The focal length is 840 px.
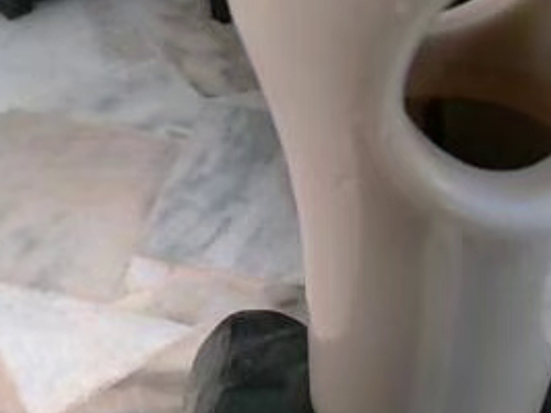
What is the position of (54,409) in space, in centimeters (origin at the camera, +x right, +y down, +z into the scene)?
(-25.1, 23.3, 95.9)

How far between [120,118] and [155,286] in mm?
330

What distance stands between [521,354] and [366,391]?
13 millimetres

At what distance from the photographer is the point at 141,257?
112.1 cm

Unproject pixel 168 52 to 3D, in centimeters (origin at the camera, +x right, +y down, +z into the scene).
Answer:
(-17.1, -24.7, 142.5)

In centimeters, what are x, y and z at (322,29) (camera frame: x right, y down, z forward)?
(0.4, -1.3, 6.6)

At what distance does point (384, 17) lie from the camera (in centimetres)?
6.4

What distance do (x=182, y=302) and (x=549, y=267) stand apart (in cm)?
102.6

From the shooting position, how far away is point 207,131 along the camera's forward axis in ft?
4.253

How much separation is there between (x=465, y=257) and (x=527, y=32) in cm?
2.0

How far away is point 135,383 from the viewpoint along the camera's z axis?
0.985 metres

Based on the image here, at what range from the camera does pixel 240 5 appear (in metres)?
0.071

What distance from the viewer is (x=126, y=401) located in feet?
3.178

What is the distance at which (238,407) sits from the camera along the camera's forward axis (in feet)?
0.249

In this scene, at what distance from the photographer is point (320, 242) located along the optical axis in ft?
0.212

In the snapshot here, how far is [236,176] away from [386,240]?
3.851ft

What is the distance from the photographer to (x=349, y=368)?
67mm
